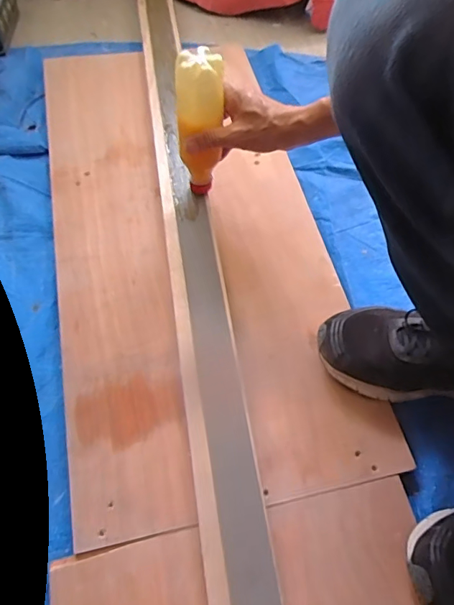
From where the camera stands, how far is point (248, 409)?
1.600 ft

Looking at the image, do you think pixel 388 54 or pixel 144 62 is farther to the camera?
pixel 144 62

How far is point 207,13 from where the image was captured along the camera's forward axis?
90.5 cm

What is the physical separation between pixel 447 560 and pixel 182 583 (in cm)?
23.1

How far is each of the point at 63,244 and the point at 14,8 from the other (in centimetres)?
59.4

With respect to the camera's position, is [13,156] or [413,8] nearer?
[413,8]

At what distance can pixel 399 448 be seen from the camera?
0.48 m

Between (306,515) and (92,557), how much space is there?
0.20 meters

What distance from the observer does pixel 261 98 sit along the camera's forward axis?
50.5 centimetres

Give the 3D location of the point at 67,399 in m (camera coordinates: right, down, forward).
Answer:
(-0.168, 0.102, 0.482)

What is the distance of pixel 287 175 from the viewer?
65.8 cm

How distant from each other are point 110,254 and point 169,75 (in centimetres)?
34.2

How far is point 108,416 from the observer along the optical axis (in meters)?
0.47

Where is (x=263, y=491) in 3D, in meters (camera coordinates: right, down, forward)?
(0.036, 0.185, 0.450)

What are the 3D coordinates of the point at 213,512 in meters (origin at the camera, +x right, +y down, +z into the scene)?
(-0.012, 0.193, 0.421)

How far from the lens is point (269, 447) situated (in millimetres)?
470

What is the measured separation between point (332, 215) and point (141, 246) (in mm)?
269

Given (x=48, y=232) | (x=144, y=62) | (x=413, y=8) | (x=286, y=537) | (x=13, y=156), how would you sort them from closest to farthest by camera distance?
1. (x=413, y=8)
2. (x=286, y=537)
3. (x=48, y=232)
4. (x=13, y=156)
5. (x=144, y=62)

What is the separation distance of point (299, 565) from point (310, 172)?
0.51 metres

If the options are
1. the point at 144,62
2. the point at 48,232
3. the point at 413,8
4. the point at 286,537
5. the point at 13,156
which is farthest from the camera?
the point at 144,62

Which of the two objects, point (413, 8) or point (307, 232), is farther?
point (307, 232)

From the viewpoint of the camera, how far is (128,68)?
776 millimetres

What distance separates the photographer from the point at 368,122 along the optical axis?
0.707 feet
